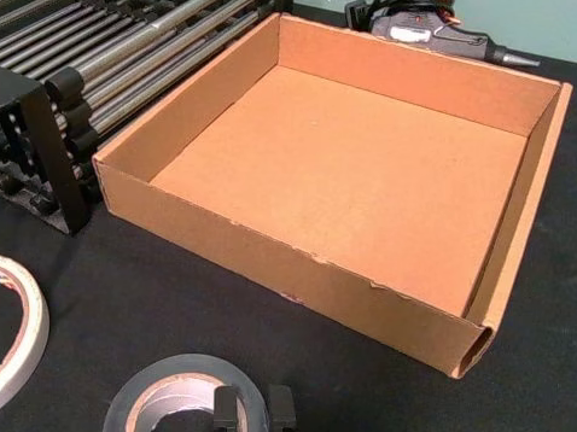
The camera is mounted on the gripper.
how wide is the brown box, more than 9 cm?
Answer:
yes
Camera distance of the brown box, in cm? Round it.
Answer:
29
